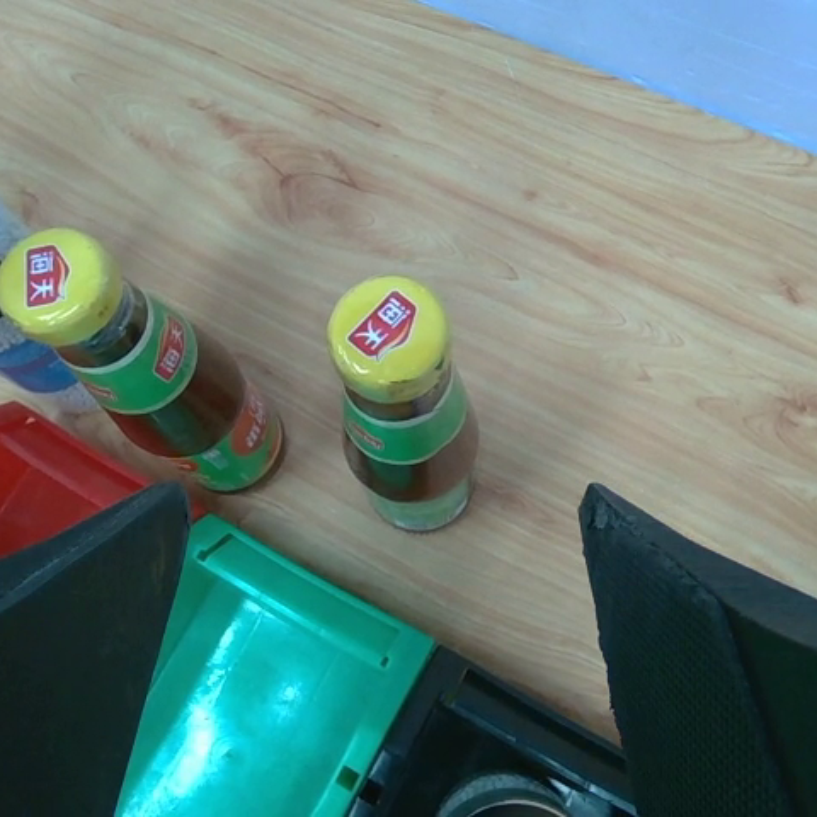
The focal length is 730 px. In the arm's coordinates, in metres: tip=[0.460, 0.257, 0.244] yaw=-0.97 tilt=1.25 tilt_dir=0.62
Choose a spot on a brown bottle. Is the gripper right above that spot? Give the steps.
Brown bottle: at (409, 421)
Where the gripper would land: (419, 614)
Error right in the image ≈ 0.004 m
Error up in the image ≈ 0.039 m
Image right, in the arm's axes = (cos(yaw), sin(yaw)) = (cos(-0.97), sin(-0.97)) = (0.565, -0.825)
Image up, in the arm's axes = (-sin(yaw), cos(yaw)) = (0.825, 0.565)
Move = error right · image right + error up · image up = 0.004 · (0.565, -0.825) + 0.039 · (0.825, 0.565) = (0.034, 0.019) m
New position = tip + move = (0.460, 0.257) + (0.034, 0.019) = (0.494, 0.276) m
Distance to move = √(0.034² + 0.019²) = 0.039 m
Lined up (within 0.02 m)? 0.039 ≥ 0.02, so no
